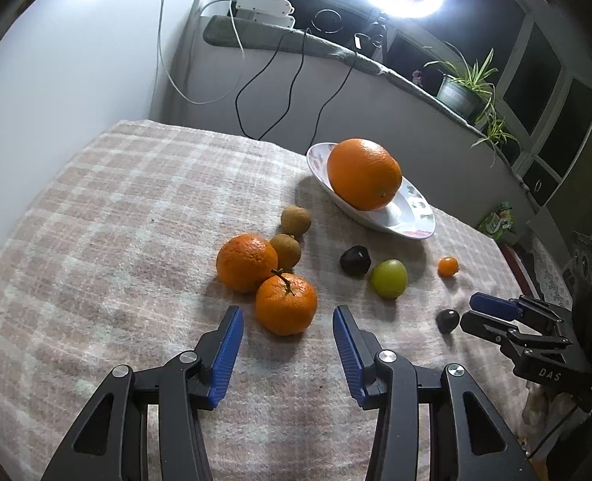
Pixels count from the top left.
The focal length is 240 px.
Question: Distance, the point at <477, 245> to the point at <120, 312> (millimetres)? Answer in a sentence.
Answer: It's about 533 mm.

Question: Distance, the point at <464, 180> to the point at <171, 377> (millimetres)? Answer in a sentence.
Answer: It's about 892 mm.

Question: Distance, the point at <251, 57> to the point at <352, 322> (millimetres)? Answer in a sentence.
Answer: It's about 553 mm.

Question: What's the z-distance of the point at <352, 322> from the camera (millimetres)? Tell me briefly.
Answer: 99 mm from the camera.

